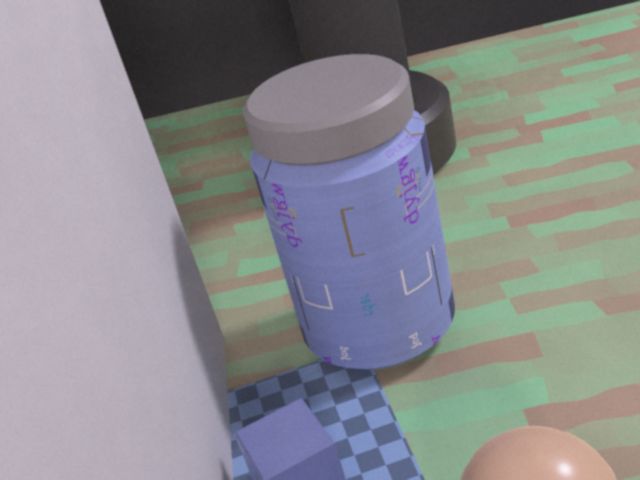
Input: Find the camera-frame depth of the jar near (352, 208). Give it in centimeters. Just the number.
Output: 26.1
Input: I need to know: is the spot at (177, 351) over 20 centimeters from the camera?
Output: yep
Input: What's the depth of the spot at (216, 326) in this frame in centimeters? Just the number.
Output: 32.9
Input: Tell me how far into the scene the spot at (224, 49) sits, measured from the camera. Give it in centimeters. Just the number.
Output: 60.0
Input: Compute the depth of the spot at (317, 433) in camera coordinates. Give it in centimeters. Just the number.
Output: 25.1
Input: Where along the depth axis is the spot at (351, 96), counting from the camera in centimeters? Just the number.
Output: 25.9
